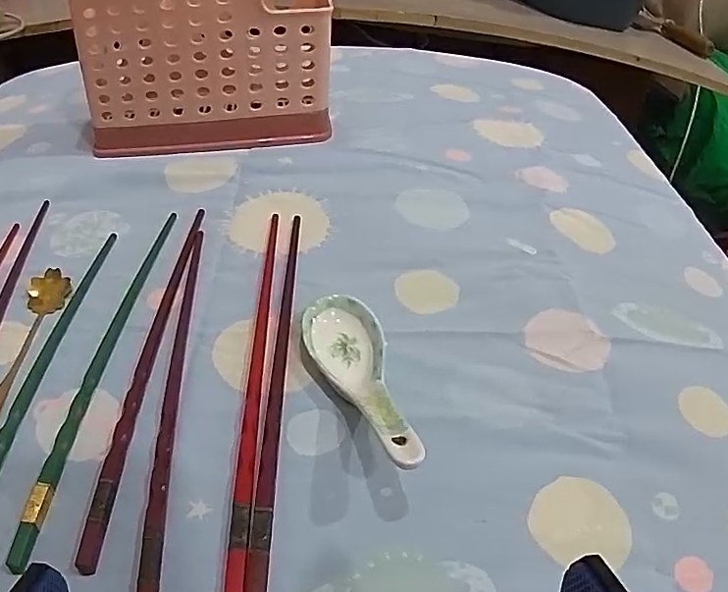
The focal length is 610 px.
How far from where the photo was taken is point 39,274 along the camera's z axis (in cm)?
32.3

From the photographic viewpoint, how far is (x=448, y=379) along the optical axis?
0.281 meters

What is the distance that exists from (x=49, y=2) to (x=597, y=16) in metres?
0.795

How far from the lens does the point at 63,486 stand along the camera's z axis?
221mm

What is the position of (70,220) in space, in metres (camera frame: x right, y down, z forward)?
(-0.190, -0.056, 0.366)

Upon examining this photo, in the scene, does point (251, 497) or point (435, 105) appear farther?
point (435, 105)

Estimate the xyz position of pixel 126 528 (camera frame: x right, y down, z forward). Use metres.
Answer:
(-0.092, 0.088, 0.210)

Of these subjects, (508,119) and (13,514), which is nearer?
(13,514)

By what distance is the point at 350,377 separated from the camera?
271 millimetres

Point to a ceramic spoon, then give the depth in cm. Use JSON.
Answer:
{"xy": [358, 369], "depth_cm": 27.7}

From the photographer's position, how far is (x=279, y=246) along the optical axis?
351 millimetres

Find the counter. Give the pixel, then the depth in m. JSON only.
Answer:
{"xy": [706, 73], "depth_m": 0.760}

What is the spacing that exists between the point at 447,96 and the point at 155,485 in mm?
452

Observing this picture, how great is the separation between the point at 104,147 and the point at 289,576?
0.365m

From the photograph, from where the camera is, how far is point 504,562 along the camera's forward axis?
0.212m

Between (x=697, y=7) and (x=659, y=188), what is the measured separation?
0.679 meters

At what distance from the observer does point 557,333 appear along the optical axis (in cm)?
31.2

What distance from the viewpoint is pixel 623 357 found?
0.302 meters

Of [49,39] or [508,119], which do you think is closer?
[508,119]
